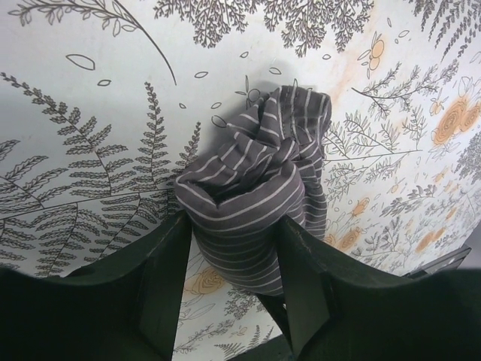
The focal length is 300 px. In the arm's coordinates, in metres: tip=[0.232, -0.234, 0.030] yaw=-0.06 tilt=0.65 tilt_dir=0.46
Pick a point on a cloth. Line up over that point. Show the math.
Cloth: at (261, 177)
Spot straight below the gripper: (231, 218)
Gap right in the image ≈ 0.012 m
Gap up in the image ≈ 0.024 m
Image right, in the arm's axes = (cos(yaw), sin(yaw)) = (cos(-0.06), sin(-0.06)) = (0.998, -0.060)
Image up, in the arm's axes = (-sin(yaw), cos(yaw)) = (0.060, 0.998)
Move = gap right × image right + gap up × image up = 0.012 × (0.998, -0.060) + 0.024 × (0.060, 0.998) = (0.013, 0.023) m
Target = tip + move = (0.232, -0.234) + (0.013, 0.023) = (0.245, -0.211) m
Distance to move = √(0.013² + 0.023²) = 0.026 m
Lined up before the move (within 0.02 m)? 0.026 ≥ 0.02, so no
